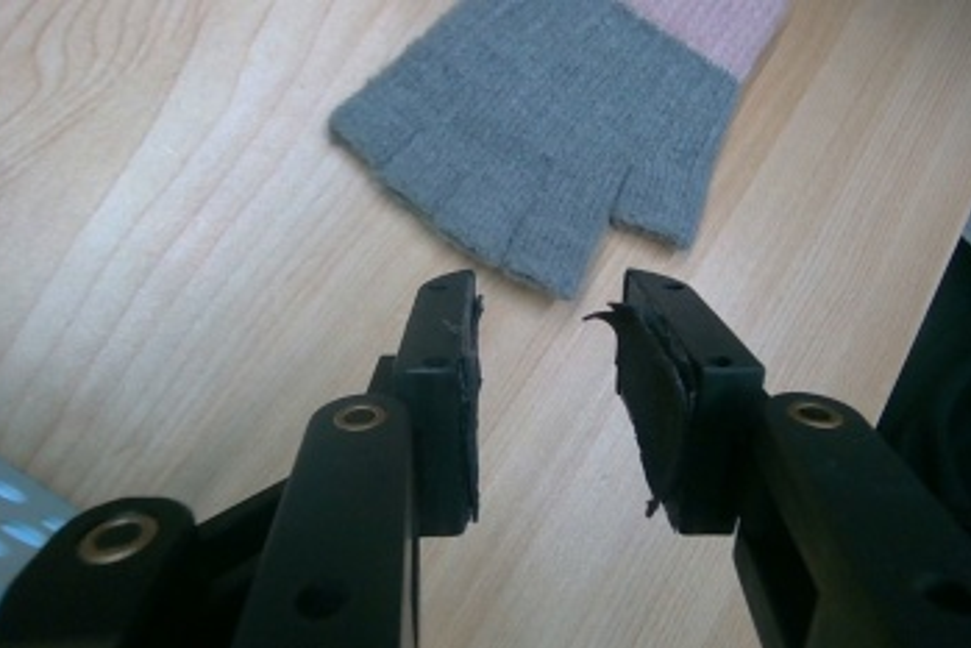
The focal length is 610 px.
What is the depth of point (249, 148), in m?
0.182
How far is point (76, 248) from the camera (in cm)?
16.6
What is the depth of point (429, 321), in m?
0.095
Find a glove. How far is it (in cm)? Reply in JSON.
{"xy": [541, 120], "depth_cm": 20.3}
